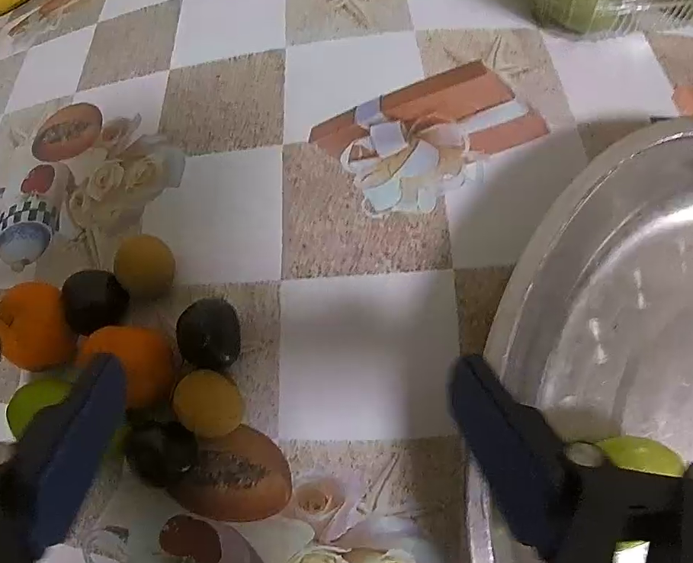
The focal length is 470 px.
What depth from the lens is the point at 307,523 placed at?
15.3 cm

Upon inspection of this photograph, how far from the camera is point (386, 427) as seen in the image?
0.161m

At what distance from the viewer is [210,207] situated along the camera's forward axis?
7.60 inches

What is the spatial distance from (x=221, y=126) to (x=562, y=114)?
0.518ft

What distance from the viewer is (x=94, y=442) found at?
8.5 centimetres

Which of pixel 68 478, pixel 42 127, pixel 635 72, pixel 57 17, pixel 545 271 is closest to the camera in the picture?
pixel 68 478

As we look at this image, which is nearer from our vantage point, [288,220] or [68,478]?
[68,478]

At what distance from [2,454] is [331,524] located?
0.118m

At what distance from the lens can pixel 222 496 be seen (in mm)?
159

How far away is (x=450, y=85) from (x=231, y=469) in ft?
0.605

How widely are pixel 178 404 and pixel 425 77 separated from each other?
0.172 metres

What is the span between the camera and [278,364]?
0.172m

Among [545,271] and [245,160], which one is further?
[245,160]

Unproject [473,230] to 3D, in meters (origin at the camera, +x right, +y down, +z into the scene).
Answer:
(0.049, -0.019, 0.176)

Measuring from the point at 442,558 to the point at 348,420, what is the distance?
63 mm

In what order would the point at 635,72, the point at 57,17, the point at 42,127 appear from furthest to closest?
the point at 57,17
the point at 42,127
the point at 635,72

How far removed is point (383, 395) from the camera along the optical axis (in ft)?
0.538

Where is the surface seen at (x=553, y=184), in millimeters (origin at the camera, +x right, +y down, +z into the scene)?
(86, -37, 176)

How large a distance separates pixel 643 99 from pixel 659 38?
5.4cm

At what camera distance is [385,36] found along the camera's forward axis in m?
0.207

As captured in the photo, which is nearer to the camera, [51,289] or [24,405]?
[24,405]

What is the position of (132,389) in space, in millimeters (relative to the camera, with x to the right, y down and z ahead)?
(-74, 39, 149)

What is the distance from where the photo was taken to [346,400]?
0.165 m
